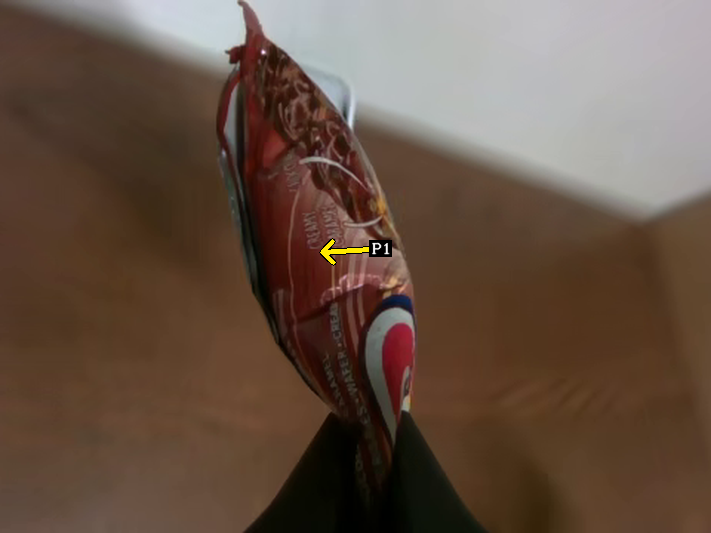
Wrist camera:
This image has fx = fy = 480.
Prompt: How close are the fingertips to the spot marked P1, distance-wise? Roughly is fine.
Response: I estimate 0.04 metres.

